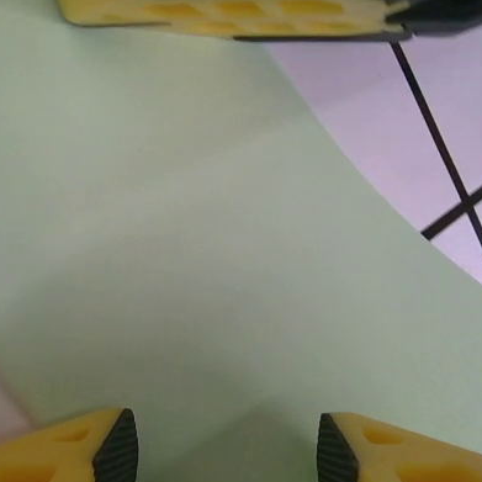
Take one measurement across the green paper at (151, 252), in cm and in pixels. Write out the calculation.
Actual span: about 9.4 cm
Edges: (17, 394), (299, 97)
Span in pixels = sqrt((299 - 17)^2 + (394 - 97)^2) = 410 px
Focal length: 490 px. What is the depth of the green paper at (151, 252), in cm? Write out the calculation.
Depth = focal length * actual span / span in pixels = 490 * 9.4 / 410 = 11.2 cm
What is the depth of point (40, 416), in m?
0.090
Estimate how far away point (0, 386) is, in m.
0.088
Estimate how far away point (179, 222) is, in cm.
10.6
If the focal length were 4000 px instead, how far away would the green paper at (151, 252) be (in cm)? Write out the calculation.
Depth = focal length * actual span / span in pixels = 4000 * 9.4 / 410 = 91.7 cm
